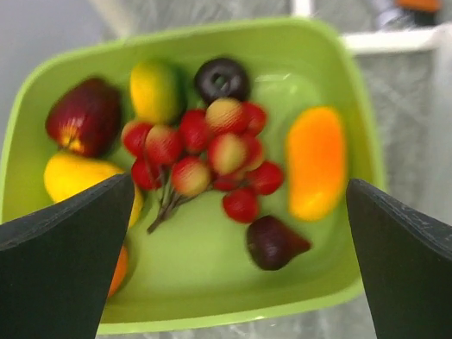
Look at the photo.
Input: would moving the dark maroon fruit at pixel <221, 78> left put more distance between it and the gripper?
Output: Yes
Input: Does going left move the gripper toward the red fruit at pixel <264, 178>?
Output: No
Input: Can you confirm whether the gripper is to the right of the lime green tray at pixel <195, 285>?
Output: Yes
Input: Considering only the vertical axis of the image, is the lime green tray at pixel <195, 285> down or up from the dark maroon fruit at pixel <221, 78>?
Output: Down
Input: Picture-wise, does getting the dark maroon fruit at pixel <221, 78> to the red fruit at pixel <264, 178> require moving it down or up?
Output: Down
Input: Does the gripper undershoot the dark maroon fruit at pixel <221, 78> with its fingertips when it advances 370 mm in its pointing direction?
Output: No
